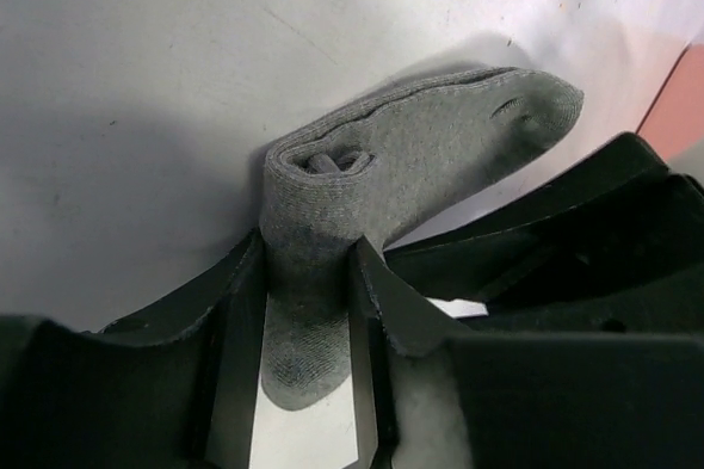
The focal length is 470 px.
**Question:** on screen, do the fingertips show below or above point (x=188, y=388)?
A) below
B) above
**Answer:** B

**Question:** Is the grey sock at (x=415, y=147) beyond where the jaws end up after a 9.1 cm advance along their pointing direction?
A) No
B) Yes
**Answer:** A

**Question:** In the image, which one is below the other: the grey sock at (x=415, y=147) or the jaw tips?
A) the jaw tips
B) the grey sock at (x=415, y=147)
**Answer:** A

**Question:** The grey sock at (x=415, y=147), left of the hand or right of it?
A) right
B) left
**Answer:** A

